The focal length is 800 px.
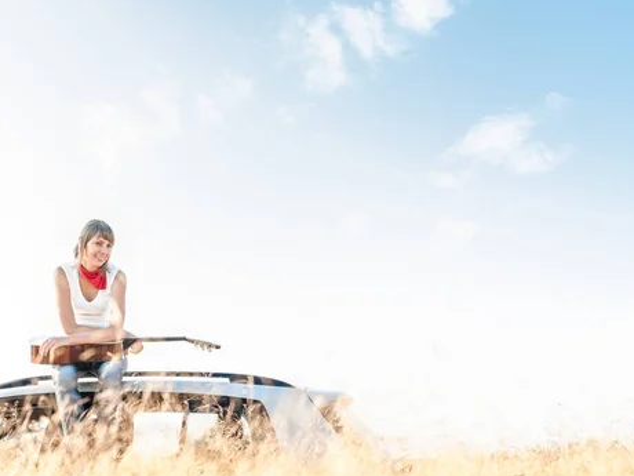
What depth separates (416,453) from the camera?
4369mm

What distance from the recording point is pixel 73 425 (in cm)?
439

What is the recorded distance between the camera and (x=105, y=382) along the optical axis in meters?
4.53

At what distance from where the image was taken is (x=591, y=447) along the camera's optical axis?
19.5ft

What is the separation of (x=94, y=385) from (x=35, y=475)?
70cm

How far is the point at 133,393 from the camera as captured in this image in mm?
4420

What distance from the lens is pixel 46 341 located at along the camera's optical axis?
15.3 feet

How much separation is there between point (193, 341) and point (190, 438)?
1.03 m

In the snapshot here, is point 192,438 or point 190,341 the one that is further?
point 190,341

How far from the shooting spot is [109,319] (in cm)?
498

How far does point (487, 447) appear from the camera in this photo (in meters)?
5.05

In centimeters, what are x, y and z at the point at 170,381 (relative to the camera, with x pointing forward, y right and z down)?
(438, -80, 78)

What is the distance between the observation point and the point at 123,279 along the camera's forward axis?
5063 millimetres

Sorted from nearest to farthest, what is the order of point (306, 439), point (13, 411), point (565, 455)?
point (306, 439), point (13, 411), point (565, 455)

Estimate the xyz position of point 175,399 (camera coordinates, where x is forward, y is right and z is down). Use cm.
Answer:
(426, -75, 86)

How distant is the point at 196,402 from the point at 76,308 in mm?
1175

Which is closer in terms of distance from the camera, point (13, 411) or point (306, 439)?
point (306, 439)

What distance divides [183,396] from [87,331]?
34.4 inches

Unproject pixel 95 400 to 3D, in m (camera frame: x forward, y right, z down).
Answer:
(4.50, -1.24, 0.91)

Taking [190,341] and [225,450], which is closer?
[225,450]

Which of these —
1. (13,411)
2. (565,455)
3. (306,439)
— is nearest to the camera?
(306,439)

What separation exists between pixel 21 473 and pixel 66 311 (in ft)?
3.66

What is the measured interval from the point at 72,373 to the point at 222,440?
3.59ft
